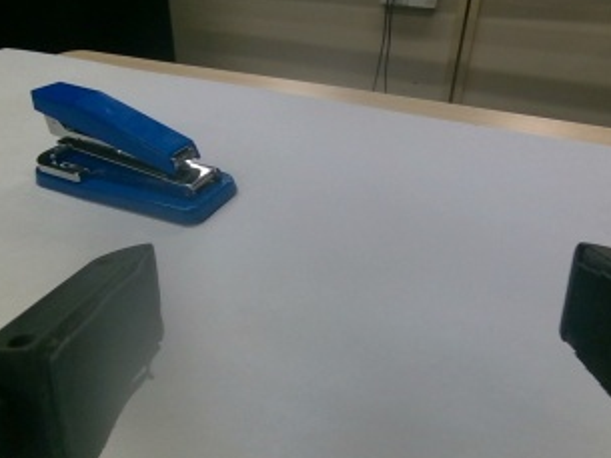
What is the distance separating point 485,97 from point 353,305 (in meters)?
1.39

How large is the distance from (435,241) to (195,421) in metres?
0.15

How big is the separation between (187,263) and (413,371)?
0.407ft

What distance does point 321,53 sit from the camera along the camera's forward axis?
4.852 feet

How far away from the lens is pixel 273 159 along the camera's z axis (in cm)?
31.9

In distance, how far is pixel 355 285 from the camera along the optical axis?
21.0 cm

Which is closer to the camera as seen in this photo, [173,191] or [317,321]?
[317,321]

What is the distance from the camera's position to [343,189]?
28.3 centimetres

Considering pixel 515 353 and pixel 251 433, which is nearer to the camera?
pixel 251 433

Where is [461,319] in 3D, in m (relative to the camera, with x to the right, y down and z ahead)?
(0.070, 0.040, 0.191)

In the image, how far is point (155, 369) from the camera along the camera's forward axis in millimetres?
174

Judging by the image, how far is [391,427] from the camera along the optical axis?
0.15 meters

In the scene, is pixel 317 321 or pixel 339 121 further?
pixel 339 121

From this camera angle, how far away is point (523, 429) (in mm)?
149

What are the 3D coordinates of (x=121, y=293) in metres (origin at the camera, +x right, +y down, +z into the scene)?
(-0.032, 0.011, 0.077)

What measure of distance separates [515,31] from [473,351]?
137.2 cm

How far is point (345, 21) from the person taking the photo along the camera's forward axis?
1397 mm
